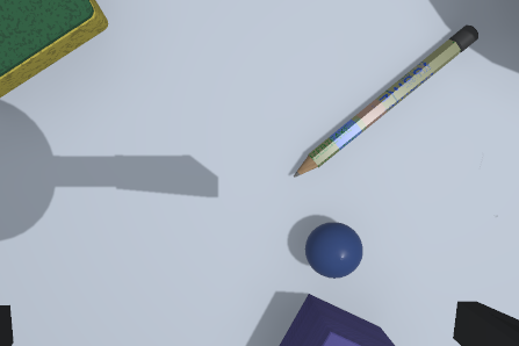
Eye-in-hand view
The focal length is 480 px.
Question: According to the camera on the gripper, do we move up or down to point at the pencil at <389, 99>?
Answer: Up from the camera's view.

Question: What's the move from fingertips to the point at <57, 340>, per gripper axis?
Answer: You'd move 8.4 cm left, 7.6 cm down and 13.6 cm forward.

Question: Along the gripper's pointing direction, would the ball at <333, 250> lie beyond a 5.3 cm advance?
Answer: yes

Question: Determine whether the gripper is lined up with the ball at <333, 250> to a tolerance of 3 cm.
Answer: no

Question: Given the gripper's current pointing direction, how far ahead of the fingertips is the pencil at <389, 99>?
Answer: Looks like 12.6 cm.

Question: Where is the pencil at <389, 99> left-right relative to the gripper fingers, and how far?
Answer: Just about 8.3 cm right.

Question: Does the ray from the fingers go within 3 cm of the point at <228, 59>?
Answer: no

Question: What's the approach-axis offset to the point at <228, 59> from the fingertips?
Answer: 13.5 cm more.

